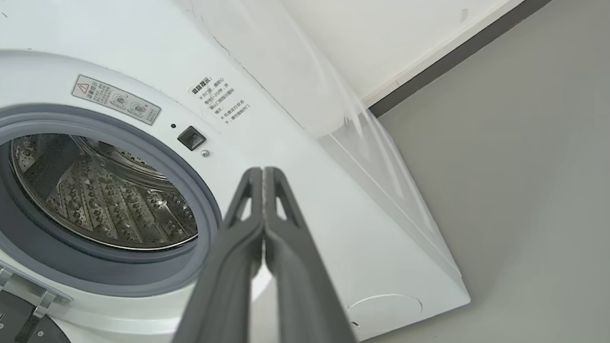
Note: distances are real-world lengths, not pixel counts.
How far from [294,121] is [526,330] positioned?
0.439 meters

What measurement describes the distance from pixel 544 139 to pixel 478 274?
0.278m

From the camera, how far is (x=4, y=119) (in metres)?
0.304

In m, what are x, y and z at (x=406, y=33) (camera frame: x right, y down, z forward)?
(0.255, -0.351, 0.872)

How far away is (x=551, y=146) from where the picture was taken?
629 mm

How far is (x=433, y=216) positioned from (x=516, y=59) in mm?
420

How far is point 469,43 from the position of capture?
88.4 centimetres

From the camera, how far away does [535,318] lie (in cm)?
49.1

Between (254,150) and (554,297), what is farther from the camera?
(554,297)

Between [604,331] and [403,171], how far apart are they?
398 millimetres

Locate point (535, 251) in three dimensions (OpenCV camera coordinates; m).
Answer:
(0.342, 0.119, 0.545)

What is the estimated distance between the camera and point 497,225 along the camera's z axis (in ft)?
1.988

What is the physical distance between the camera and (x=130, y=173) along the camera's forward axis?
0.849 m

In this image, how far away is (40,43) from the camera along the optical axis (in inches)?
9.71

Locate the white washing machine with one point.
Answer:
[301, 188]

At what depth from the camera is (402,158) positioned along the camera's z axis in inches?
33.74

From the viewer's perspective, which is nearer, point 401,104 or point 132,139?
point 132,139

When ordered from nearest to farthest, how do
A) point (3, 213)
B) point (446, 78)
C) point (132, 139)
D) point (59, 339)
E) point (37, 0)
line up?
point (37, 0)
point (132, 139)
point (3, 213)
point (59, 339)
point (446, 78)
